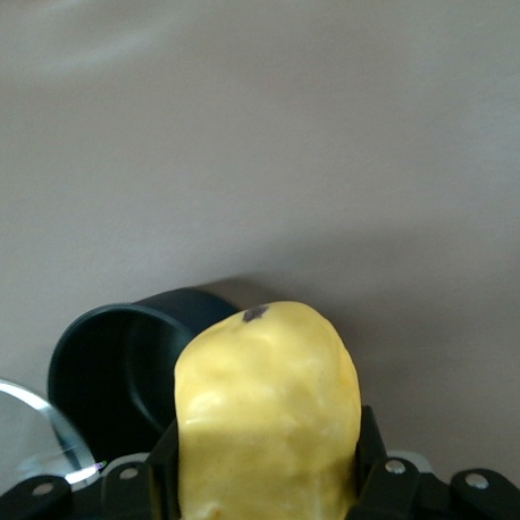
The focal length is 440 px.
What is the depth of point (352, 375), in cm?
13.7
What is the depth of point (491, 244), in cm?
30.4
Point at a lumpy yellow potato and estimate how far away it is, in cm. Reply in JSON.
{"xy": [268, 390], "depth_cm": 11.5}
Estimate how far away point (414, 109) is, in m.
0.305
